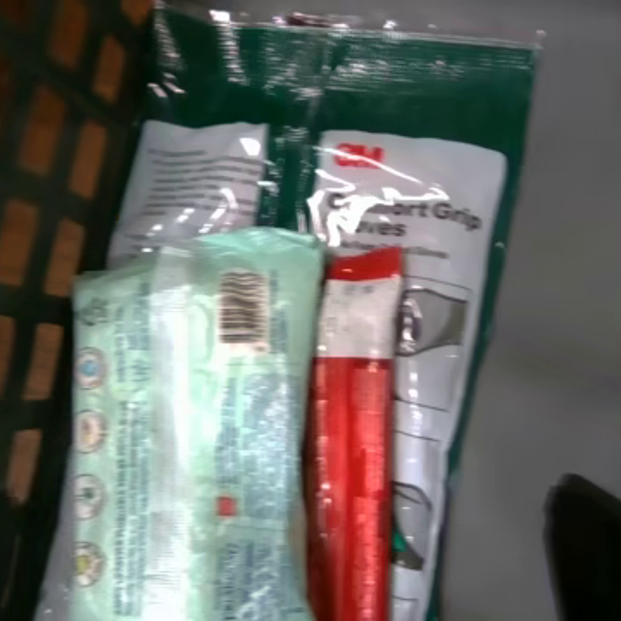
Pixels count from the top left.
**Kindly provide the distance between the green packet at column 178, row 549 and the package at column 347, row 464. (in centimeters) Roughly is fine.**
5

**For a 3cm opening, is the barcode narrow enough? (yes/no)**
Yes.

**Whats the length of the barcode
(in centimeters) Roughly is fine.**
2

